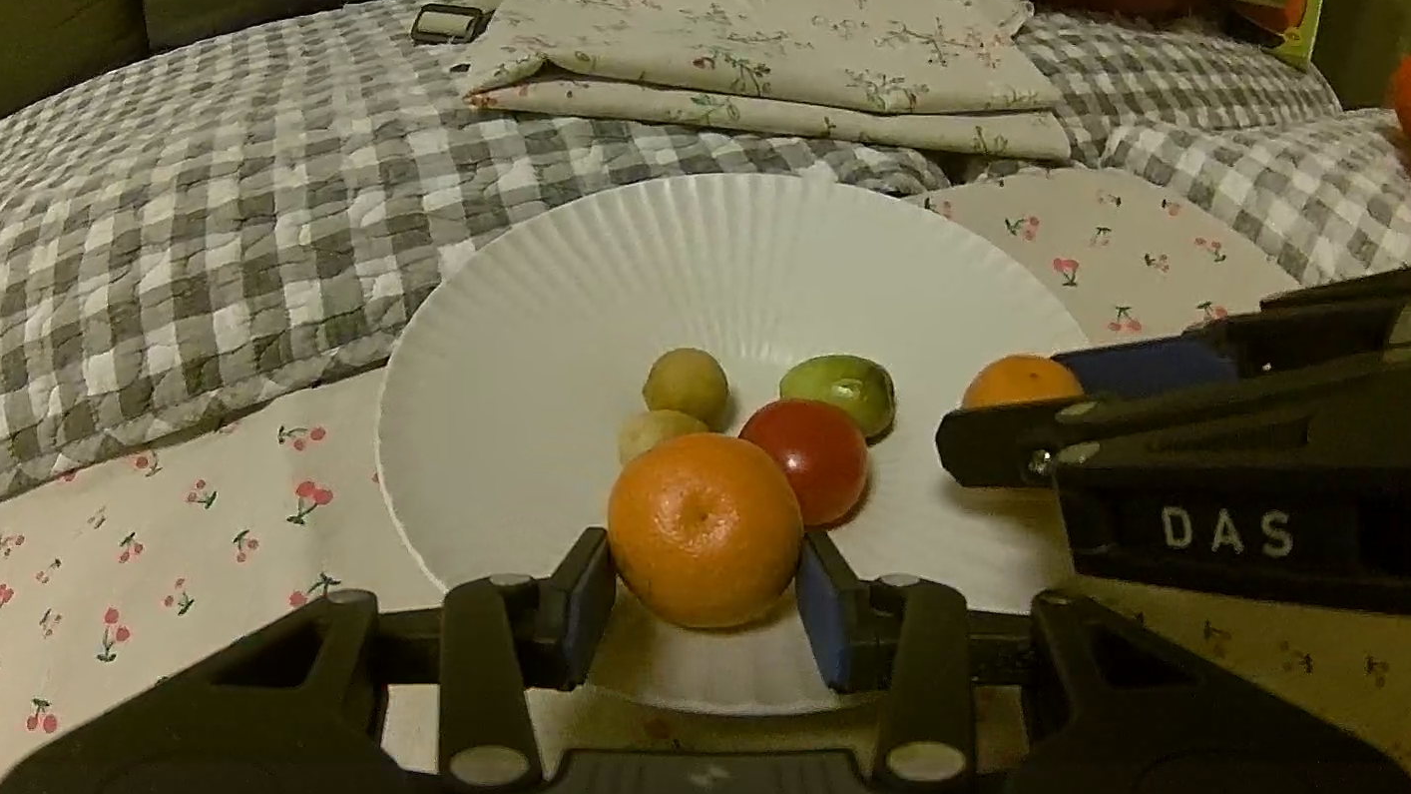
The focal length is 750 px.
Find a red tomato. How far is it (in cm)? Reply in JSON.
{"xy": [818, 446], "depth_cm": 19.5}
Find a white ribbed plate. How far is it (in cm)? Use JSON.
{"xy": [514, 379], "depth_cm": 22.8}
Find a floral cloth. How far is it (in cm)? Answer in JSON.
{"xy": [852, 27], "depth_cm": 40.8}
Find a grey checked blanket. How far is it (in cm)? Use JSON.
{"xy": [209, 230], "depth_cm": 24.7}
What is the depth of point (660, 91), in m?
0.32
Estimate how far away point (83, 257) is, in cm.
22.7
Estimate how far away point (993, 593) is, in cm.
15.8
